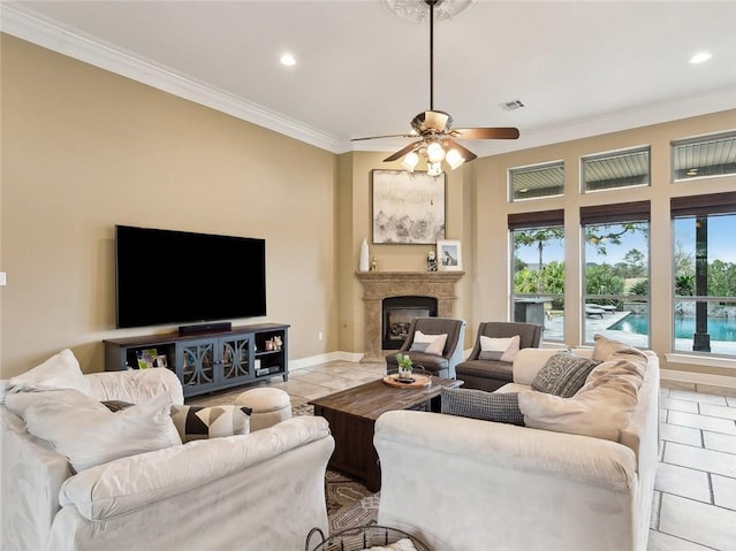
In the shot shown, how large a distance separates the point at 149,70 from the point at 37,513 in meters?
4.36

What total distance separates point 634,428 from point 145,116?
4.99 meters

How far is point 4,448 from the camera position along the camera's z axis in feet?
5.49

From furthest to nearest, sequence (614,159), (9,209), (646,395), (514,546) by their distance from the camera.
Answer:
(614,159), (9,209), (646,395), (514,546)

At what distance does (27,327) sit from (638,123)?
732cm

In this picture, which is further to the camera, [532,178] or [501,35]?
[532,178]

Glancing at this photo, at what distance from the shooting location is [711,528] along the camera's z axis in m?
2.18

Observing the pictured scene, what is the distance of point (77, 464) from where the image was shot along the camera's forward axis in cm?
132

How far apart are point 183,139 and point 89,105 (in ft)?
3.14

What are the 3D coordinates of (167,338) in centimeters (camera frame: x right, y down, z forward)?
(-207, 65, 415)

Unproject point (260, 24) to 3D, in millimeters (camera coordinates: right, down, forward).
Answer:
(-952, -2230, 3570)

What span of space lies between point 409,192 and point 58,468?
19.3 feet

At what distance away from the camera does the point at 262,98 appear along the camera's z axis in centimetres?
508

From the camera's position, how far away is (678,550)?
2.00 metres

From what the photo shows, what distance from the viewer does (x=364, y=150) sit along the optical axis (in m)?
6.57

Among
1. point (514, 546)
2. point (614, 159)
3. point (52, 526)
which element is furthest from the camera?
point (614, 159)

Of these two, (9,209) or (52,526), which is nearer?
(52,526)

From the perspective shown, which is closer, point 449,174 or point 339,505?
point 339,505

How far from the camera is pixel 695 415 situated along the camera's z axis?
3.95m

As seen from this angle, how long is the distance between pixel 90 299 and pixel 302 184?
10.7ft

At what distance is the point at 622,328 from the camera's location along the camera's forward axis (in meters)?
5.64

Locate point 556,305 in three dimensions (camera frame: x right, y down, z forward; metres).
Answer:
(2.90, 0.46, 6.17)

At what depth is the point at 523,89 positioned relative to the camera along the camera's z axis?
15.7 ft
